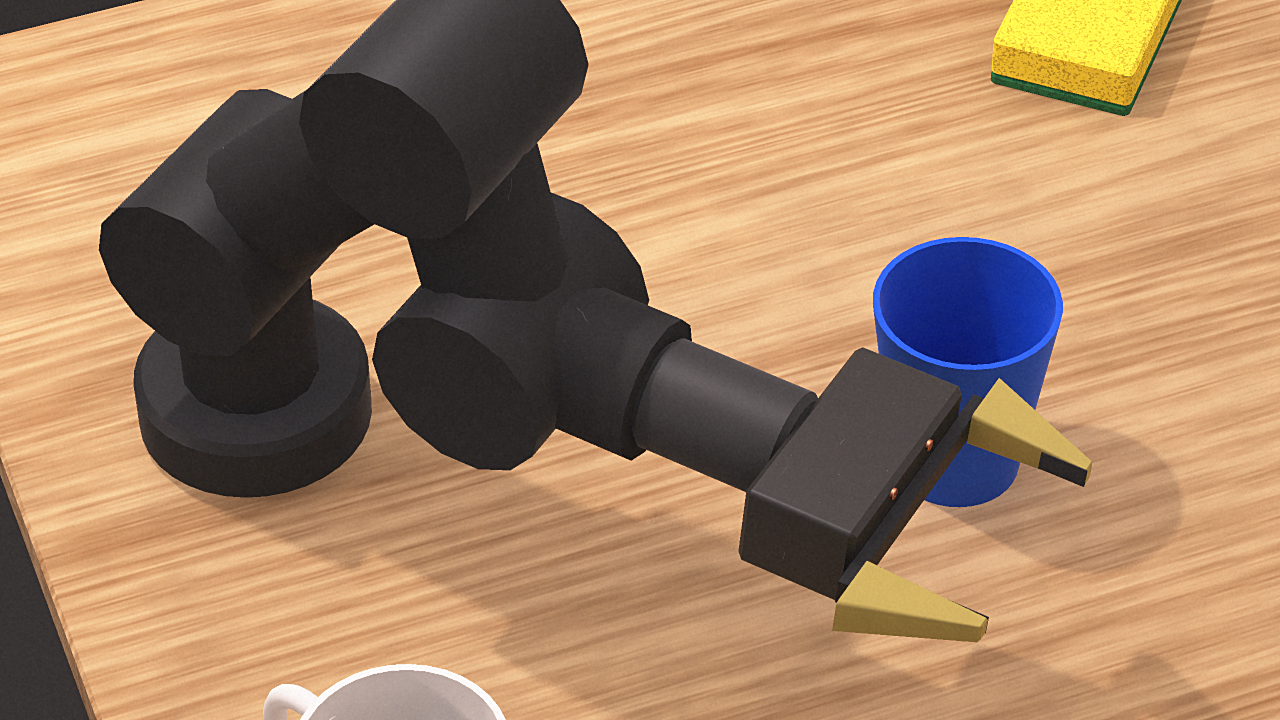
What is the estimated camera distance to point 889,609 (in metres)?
1.457

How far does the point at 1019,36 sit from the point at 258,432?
1.512 ft

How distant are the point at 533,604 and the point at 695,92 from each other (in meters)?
0.354

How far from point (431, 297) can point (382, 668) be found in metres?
0.155

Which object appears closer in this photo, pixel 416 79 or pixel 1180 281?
pixel 416 79

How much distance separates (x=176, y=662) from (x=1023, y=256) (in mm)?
418

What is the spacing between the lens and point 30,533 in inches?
66.40

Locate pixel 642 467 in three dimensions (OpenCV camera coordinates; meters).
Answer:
(0.001, 0.050, 1.712)

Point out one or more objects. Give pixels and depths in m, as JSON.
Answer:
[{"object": "cup", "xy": [970, 326], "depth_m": 1.698}]

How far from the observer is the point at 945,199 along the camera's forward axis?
1.839 metres

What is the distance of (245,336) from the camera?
63.66 inches

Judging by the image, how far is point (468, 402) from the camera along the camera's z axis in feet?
5.071

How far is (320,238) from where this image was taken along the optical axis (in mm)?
1580

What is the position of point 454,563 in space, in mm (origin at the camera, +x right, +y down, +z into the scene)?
(-84, 92, 1671)

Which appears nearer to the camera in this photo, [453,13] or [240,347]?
[453,13]

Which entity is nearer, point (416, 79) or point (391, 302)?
point (416, 79)

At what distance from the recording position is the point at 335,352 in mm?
1716

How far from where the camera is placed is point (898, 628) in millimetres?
1462
